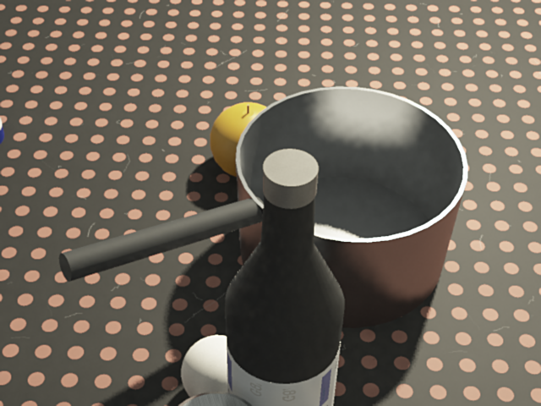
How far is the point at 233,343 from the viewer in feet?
1.842

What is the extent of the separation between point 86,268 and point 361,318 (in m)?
0.253

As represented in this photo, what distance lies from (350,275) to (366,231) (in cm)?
13.7

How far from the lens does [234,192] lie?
0.901 meters

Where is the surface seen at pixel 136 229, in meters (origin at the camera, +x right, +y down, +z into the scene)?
(-0.130, 0.026, 0.861)

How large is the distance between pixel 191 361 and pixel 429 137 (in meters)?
0.310

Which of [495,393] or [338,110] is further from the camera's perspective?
[338,110]

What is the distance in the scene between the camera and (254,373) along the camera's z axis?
56.2cm

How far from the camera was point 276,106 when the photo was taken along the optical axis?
2.697 ft

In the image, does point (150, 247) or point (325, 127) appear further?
point (325, 127)

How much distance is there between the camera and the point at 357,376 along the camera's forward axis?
745mm

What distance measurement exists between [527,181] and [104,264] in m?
0.476

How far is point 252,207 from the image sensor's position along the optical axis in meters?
0.724

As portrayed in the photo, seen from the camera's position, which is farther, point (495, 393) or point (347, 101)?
point (347, 101)

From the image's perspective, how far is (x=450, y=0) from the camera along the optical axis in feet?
3.823

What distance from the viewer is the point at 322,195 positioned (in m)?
0.893

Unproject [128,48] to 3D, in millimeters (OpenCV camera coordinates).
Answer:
(-172, -187, 1076)
